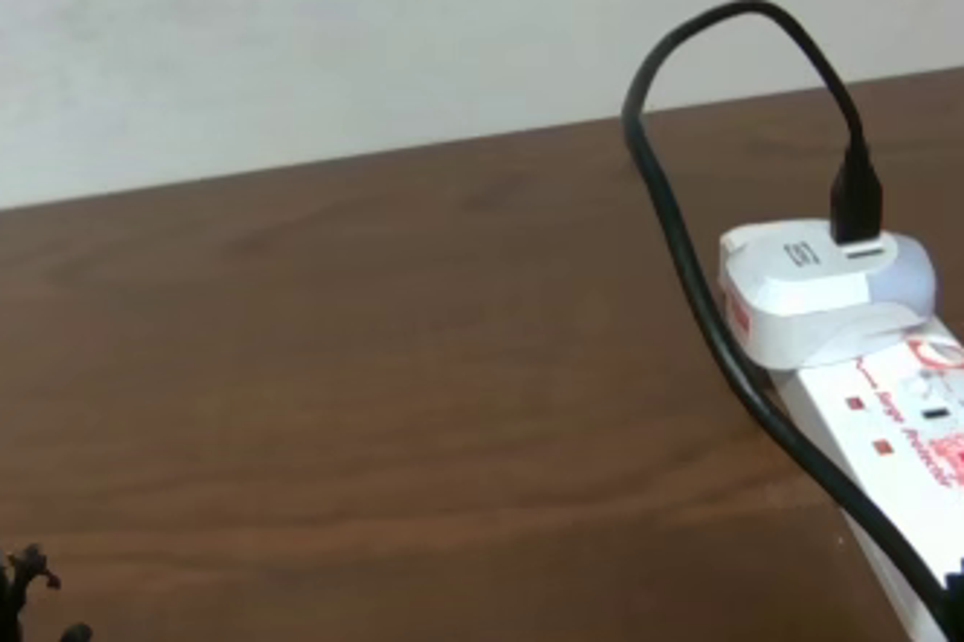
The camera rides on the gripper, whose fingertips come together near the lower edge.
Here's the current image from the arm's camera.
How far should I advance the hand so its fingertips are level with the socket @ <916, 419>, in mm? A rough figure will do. Roughly 187 millimetres.
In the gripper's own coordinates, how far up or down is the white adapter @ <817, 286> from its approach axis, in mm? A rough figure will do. 65 millimetres down.
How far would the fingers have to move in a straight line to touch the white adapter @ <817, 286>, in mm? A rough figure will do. Roughly 263 millimetres.
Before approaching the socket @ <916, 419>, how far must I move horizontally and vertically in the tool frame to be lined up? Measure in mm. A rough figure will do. 142 millimetres right / 95 millimetres down.
